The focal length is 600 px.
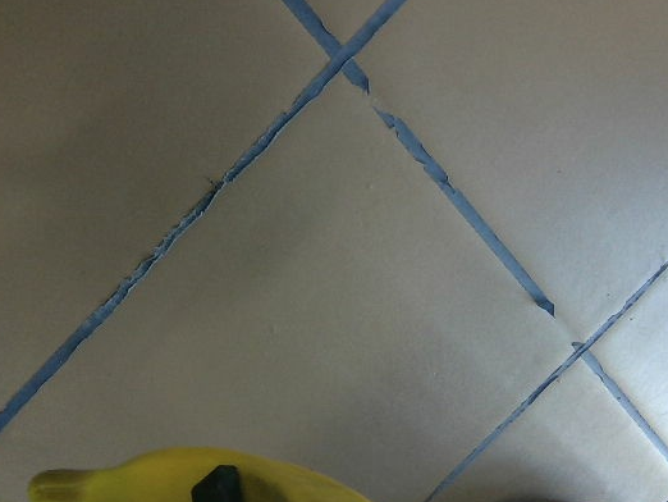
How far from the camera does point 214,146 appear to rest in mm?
357

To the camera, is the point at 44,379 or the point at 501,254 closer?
the point at 44,379

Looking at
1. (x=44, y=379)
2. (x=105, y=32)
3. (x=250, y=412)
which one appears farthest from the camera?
(x=250, y=412)

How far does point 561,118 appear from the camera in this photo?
0.455 metres

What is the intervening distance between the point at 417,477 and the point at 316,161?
34.8 cm

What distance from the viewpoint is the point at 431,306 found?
48.7 cm

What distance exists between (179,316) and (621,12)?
0.379m

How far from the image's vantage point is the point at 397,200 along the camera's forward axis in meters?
0.428

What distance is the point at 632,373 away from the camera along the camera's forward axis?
647mm

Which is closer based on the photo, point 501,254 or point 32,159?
point 32,159

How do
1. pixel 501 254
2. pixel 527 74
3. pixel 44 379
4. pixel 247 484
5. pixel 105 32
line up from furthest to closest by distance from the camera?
pixel 501 254 > pixel 527 74 > pixel 44 379 > pixel 105 32 > pixel 247 484

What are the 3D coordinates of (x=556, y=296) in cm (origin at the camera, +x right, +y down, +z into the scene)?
(19.9, 4.1, 54.3)

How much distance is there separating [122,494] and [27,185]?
0.183 m

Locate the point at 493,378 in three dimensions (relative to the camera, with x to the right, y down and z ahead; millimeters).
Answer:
(148, 118, 558)

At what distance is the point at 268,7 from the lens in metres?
0.334

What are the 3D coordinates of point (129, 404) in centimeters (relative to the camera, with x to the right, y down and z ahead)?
(-14.3, 10.7, 41.2)

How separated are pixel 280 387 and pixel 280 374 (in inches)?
0.49

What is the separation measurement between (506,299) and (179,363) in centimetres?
27.9

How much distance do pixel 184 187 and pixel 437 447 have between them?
361 millimetres

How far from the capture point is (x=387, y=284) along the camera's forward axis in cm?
45.9

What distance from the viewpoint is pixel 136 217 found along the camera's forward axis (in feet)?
1.168

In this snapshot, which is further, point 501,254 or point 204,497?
point 501,254

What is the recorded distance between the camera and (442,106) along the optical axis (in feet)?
1.341
